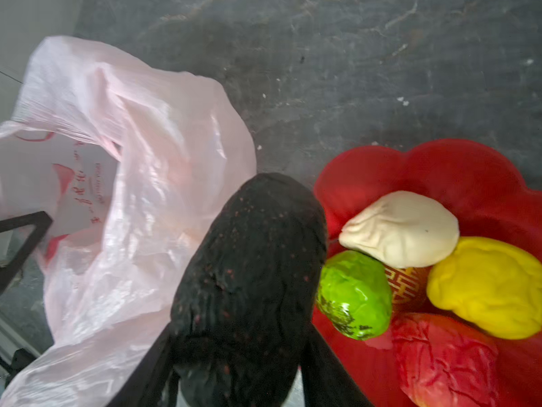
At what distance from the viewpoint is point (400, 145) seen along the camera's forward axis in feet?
0.91

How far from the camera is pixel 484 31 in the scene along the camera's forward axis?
10.80 inches

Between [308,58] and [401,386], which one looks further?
[308,58]

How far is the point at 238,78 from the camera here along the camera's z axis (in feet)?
1.10

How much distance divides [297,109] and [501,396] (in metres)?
0.32

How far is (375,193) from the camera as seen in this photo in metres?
0.26

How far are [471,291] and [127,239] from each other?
0.856 feet

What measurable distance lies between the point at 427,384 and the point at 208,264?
217 mm

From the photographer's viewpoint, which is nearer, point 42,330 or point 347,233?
point 347,233

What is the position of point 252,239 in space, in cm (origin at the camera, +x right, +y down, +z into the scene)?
(-0.7, 1.1, 7.6)

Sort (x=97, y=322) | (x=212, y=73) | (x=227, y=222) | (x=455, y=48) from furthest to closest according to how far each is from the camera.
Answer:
(x=212, y=73)
(x=455, y=48)
(x=97, y=322)
(x=227, y=222)

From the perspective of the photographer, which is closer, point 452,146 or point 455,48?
point 452,146

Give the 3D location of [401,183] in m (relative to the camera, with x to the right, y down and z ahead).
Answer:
(0.130, -0.019, 0.248)

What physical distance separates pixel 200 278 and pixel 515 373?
282 mm

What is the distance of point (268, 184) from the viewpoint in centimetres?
9.1

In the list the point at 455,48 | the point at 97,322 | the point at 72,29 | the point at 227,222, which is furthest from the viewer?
the point at 72,29

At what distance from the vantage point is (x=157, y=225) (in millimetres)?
149

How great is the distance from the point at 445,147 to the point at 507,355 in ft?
0.56

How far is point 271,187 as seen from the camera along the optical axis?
9.0cm

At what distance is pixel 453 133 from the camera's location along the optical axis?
268 mm

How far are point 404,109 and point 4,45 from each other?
2.359 feet

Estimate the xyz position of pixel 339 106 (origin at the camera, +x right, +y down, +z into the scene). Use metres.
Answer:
(0.083, -0.113, 0.298)

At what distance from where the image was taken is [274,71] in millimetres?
323
